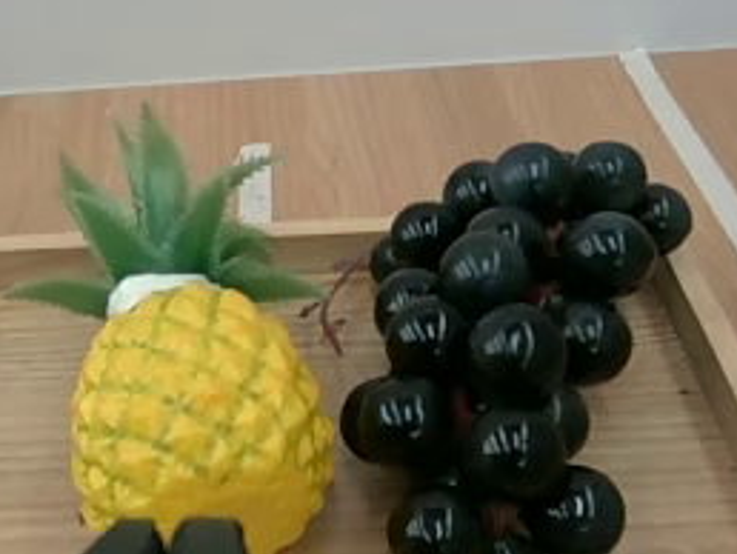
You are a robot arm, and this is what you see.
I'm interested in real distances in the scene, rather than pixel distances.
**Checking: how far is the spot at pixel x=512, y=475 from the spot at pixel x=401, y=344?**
0.041 m

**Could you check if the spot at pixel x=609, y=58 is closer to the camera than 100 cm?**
yep

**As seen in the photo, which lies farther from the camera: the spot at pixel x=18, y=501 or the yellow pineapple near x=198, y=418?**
the spot at pixel x=18, y=501

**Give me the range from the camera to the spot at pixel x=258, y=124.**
0.445 m

